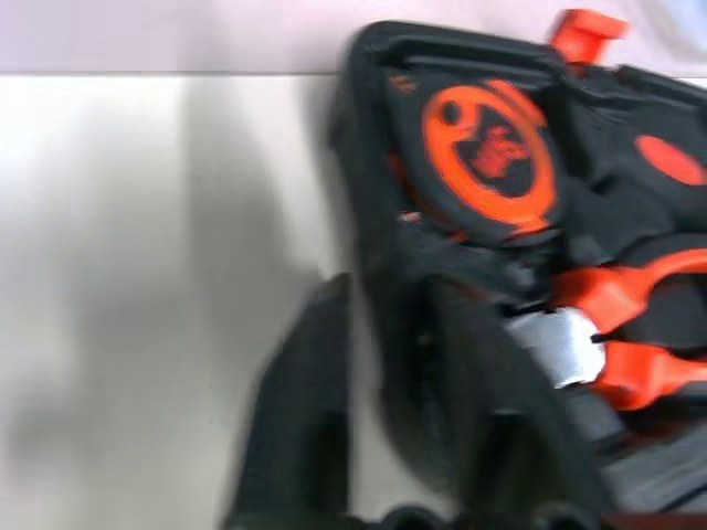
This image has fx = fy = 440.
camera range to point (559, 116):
14 cm
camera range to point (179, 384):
10 cm
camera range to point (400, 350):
10 cm
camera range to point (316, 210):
13 cm
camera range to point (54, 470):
8 cm
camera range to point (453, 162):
11 cm
